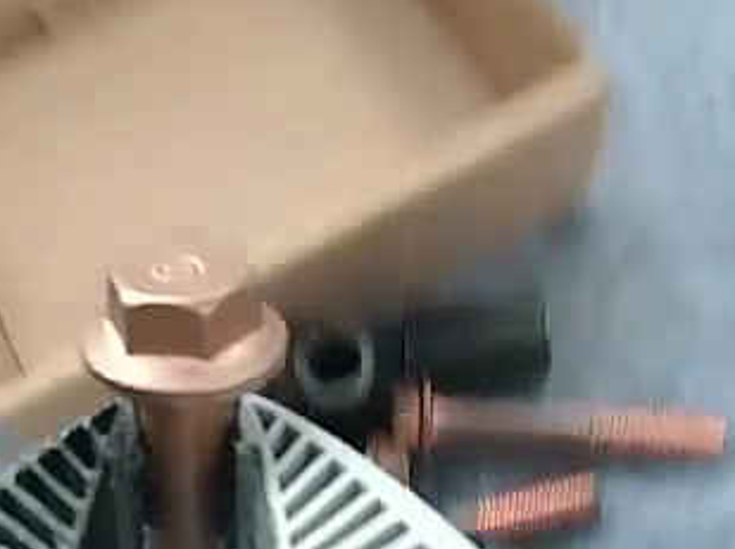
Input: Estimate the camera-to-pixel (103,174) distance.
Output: Somewhere near 295 mm.
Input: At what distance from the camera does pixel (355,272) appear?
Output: That's 251 mm.
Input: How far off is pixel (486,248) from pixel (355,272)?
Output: It's about 47 mm.
